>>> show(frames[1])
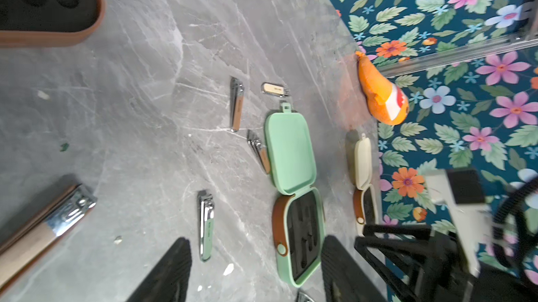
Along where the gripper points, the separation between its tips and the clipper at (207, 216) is 94 mm.
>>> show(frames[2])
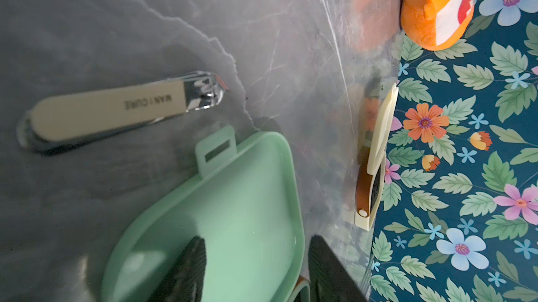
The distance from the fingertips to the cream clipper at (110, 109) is 74 mm.
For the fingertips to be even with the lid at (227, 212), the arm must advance 20 mm.
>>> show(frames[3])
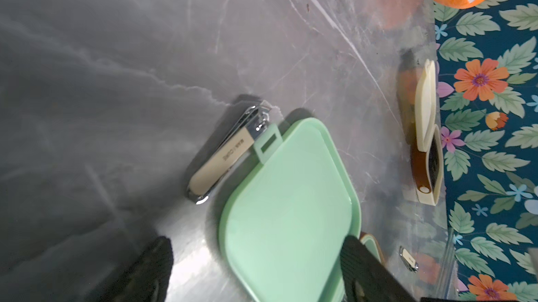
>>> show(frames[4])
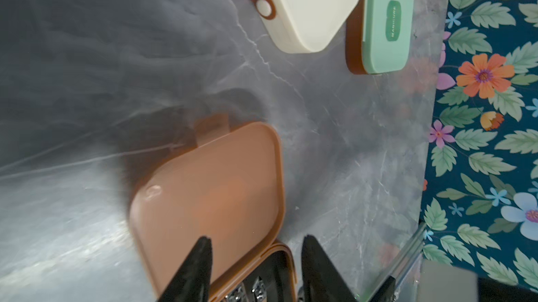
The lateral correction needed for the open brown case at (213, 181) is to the left.
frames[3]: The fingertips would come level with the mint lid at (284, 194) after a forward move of 46 mm.
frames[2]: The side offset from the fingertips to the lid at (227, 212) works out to 16 mm to the left.
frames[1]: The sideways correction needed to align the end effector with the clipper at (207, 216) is 51 mm to the left.
